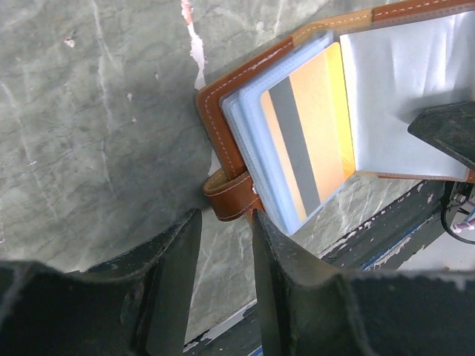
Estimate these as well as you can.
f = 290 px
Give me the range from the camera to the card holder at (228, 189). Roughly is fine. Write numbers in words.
fourteen centimetres
